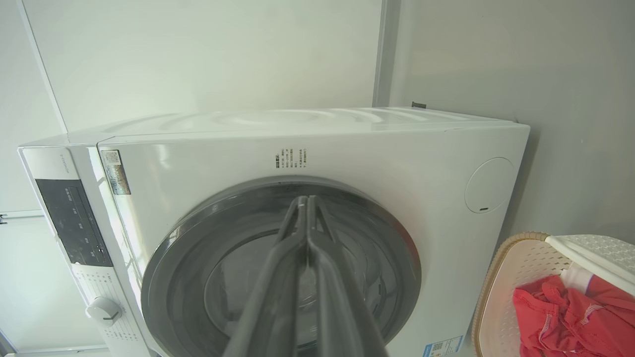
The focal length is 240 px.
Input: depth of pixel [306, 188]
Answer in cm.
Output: 34.4
